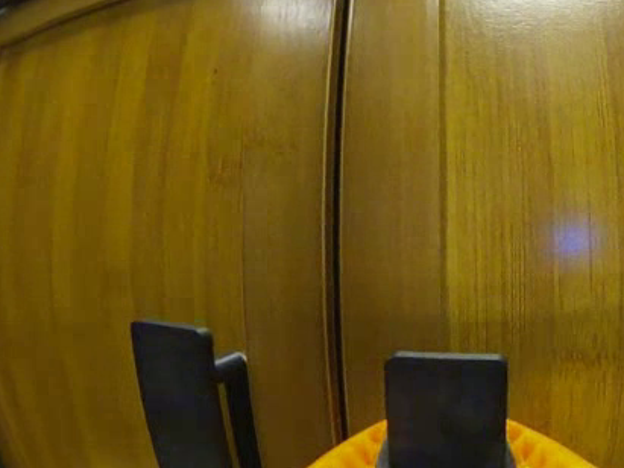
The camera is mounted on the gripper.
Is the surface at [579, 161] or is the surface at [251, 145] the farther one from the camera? surface at [251, 145]
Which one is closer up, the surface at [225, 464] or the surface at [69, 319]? surface at [225, 464]
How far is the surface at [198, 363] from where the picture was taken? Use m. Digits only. 0.138
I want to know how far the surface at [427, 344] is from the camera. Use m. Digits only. 0.148
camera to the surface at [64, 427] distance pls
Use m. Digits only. 0.238
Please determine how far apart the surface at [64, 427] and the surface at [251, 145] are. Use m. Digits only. 0.218
